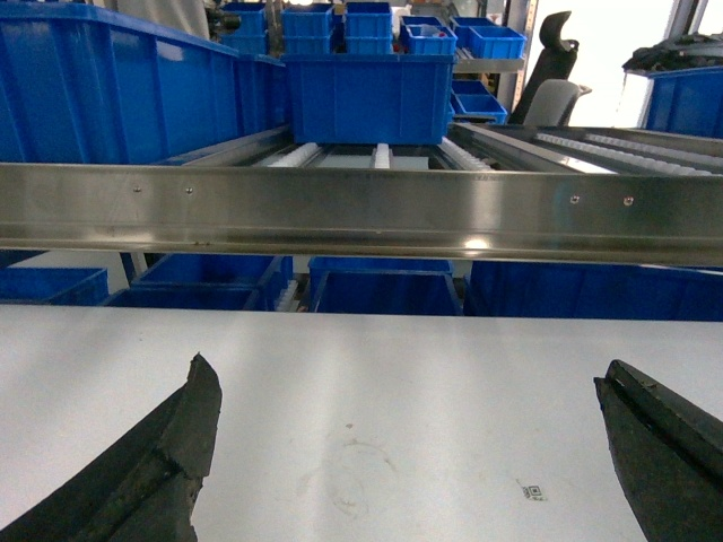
In this image, the depth of point <191, 451> is roughly 90 mm.
In this image, the depth of point <120, 224> is roughly 510 mm.
In this image, the depth of point <276, 480> is roughly 363 mm.
In this image, the depth of point <68, 375> is roughly 472 mm.
In this image, the depth of point <705, 375> is roughly 489 mm.
In this image, the depth of point <556, 507> is roughly 348 mm.
